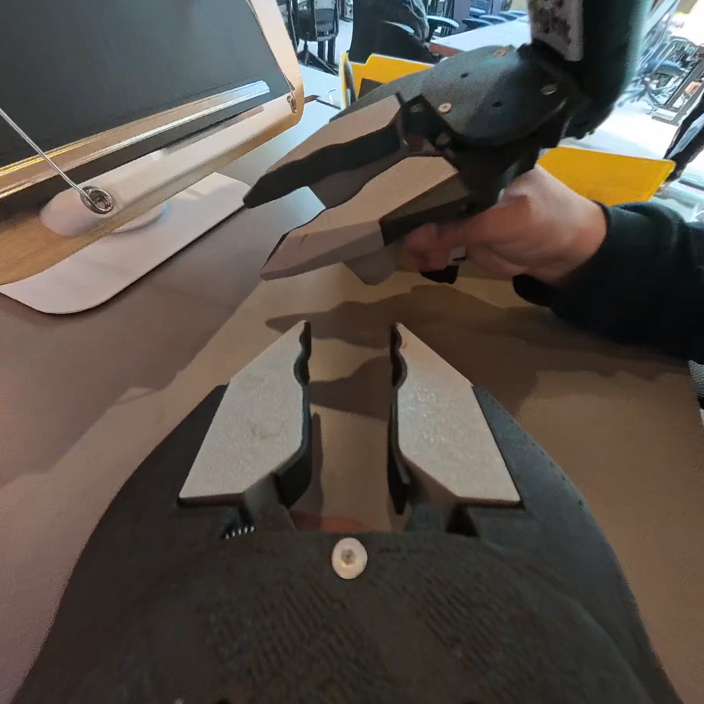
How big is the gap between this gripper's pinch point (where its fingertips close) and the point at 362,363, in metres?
0.066

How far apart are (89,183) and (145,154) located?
0.045m

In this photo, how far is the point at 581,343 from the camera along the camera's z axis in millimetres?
255

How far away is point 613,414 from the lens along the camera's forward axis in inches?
8.43

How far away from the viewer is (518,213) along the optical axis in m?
0.161

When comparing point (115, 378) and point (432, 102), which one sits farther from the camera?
point (115, 378)

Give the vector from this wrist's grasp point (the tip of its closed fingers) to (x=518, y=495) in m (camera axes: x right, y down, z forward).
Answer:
(0.036, 0.046, -0.089)

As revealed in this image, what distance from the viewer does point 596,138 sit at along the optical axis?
125.44 inches

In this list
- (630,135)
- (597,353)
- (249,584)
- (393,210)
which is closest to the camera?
(249,584)

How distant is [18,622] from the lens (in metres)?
0.117

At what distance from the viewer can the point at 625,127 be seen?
363.3 centimetres

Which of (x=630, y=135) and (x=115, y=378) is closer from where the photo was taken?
(x=115, y=378)

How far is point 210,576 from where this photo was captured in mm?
47

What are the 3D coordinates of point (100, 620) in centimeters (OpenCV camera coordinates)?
(-3.9, 4.2, 4.6)

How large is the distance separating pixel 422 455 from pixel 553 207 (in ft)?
0.577

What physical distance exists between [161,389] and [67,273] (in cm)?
13.3

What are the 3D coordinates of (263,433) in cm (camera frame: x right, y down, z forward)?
(-2.3, 2.1, 7.7)

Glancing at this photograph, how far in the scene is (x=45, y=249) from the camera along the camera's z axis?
0.133 m

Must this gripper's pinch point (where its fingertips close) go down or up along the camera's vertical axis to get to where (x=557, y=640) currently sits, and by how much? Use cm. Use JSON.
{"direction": "down", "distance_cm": 5.5}

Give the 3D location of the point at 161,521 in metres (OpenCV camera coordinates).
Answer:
(-0.038, 0.033, 0.058)

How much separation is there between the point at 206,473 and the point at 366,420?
0.422 feet

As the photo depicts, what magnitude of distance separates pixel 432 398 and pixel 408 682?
0.060m

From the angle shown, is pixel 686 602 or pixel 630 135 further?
pixel 630 135

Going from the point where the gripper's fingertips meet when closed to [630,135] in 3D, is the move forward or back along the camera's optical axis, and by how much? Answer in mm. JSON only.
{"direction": "forward", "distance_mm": 3319}

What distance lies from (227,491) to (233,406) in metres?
0.027

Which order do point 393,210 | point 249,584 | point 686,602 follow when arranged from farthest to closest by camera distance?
point 686,602, point 393,210, point 249,584

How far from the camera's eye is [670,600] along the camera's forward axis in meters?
0.150
